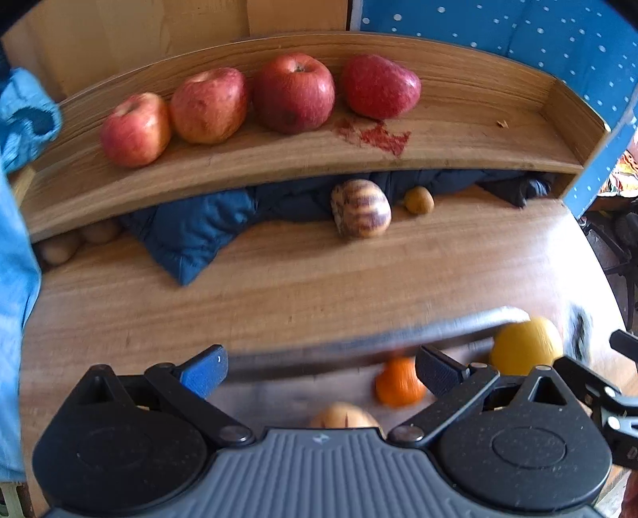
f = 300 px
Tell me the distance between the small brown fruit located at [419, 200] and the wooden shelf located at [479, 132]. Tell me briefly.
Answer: Around 4.0 inches.
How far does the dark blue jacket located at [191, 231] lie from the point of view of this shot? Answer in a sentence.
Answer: That's 8.7 inches.
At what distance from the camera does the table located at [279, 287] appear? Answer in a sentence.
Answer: It's roughly 9.2 inches from the lens.
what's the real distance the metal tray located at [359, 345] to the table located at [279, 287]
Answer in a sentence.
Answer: The distance is about 3.1 inches.
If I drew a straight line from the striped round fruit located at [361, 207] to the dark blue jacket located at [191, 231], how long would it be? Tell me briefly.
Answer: Somewhere around 5.3 inches.
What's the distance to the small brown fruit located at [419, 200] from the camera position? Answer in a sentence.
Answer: That's 10.1 inches.
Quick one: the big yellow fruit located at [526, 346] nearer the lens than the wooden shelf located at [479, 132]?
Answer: yes
